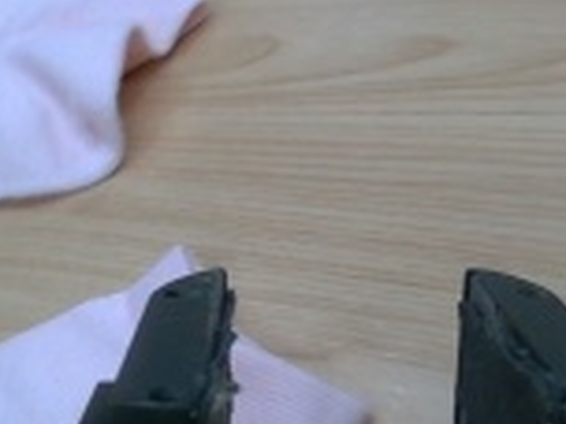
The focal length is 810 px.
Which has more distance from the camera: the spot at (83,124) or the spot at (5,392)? It would be the spot at (83,124).
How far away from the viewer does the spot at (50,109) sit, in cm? The depth is 22.8 cm.
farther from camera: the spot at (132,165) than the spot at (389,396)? yes
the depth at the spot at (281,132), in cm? The camera is 21.3 cm from the spot at (281,132).
